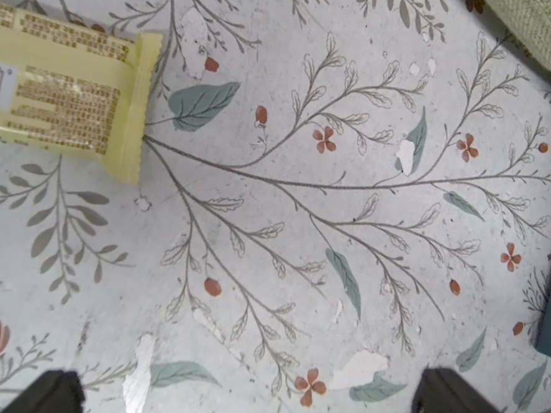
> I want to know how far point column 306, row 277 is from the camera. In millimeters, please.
approximately 189 millimeters
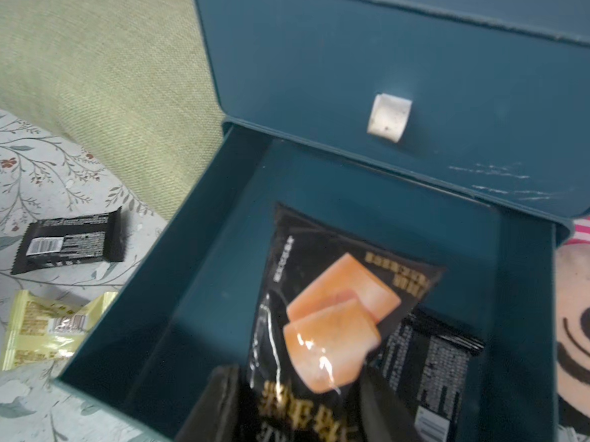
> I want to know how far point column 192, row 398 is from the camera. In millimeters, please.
approximately 190 millimeters
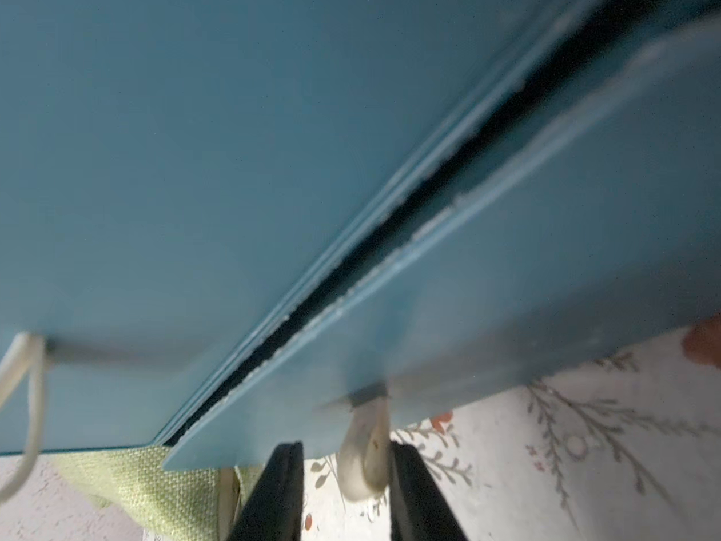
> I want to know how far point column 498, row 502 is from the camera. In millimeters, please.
approximately 120 millimeters
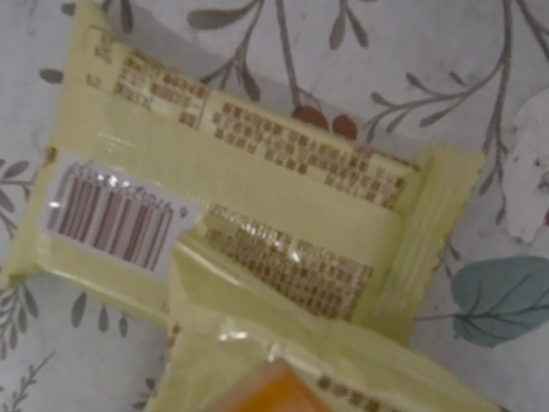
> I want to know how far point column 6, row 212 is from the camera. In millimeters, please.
approximately 95 millimeters
